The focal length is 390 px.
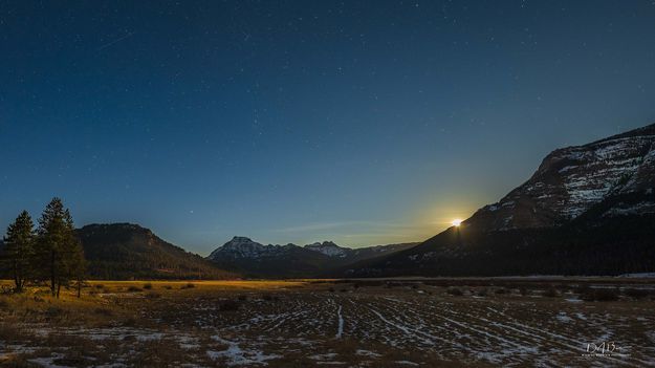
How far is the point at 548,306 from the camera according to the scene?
33.5 meters

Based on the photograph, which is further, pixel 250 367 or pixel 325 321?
pixel 325 321

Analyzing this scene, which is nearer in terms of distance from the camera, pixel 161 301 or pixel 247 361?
pixel 247 361

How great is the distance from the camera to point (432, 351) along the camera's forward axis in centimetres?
1697

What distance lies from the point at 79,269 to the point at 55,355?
46.6 metres

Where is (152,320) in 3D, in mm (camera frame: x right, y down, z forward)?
(-13579, 10570, 30594)

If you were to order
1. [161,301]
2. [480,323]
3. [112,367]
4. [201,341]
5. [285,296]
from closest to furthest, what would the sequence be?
[112,367], [201,341], [480,323], [161,301], [285,296]

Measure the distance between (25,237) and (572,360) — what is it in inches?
2496

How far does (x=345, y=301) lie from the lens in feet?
155

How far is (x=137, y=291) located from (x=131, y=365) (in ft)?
220

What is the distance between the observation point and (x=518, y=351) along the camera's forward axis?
54.6 feet

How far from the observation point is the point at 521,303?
3741 cm

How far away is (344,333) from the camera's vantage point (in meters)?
22.8

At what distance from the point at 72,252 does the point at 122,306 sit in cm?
1774

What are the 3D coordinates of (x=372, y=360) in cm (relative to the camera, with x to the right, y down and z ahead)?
(160, 624, 1398)

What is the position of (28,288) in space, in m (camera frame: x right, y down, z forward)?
(-36.19, 12.70, 47.78)

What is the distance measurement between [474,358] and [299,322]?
15401 millimetres

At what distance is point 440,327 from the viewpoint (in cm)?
2422

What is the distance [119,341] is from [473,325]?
19.6 metres

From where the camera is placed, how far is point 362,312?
110ft

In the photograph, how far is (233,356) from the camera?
14.2m

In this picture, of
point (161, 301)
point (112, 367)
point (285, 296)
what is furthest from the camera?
point (285, 296)

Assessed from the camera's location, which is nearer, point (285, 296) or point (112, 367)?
point (112, 367)
